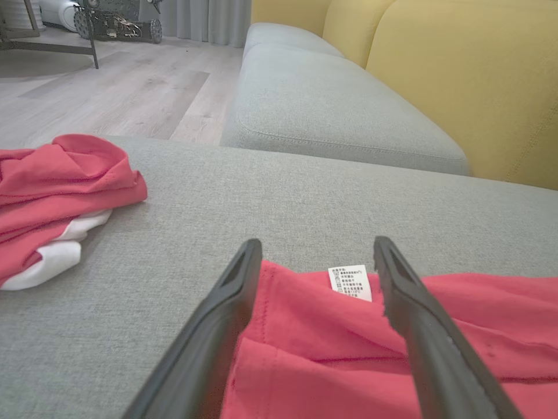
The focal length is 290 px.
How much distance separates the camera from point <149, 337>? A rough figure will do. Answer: 168 mm
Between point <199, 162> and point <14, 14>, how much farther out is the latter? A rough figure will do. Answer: 1911 mm
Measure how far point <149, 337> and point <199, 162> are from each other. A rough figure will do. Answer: 219 mm
